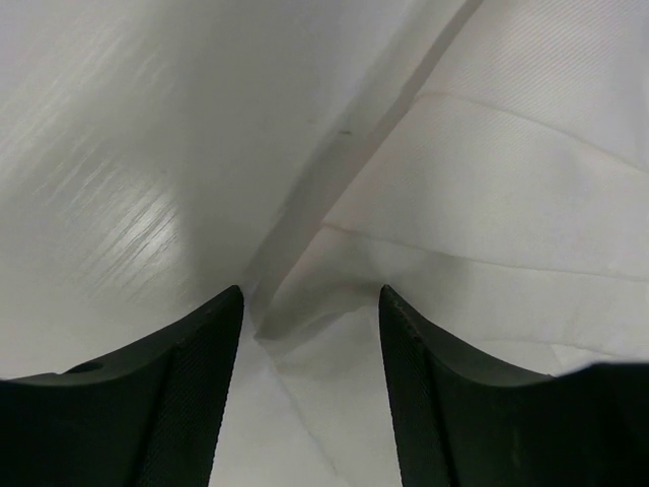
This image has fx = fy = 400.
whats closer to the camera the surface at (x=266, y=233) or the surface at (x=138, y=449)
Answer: the surface at (x=138, y=449)
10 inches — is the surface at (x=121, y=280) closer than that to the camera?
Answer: yes
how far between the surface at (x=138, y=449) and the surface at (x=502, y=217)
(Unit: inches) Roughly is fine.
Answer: 6 inches
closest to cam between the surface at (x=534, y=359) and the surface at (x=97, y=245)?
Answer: the surface at (x=97, y=245)
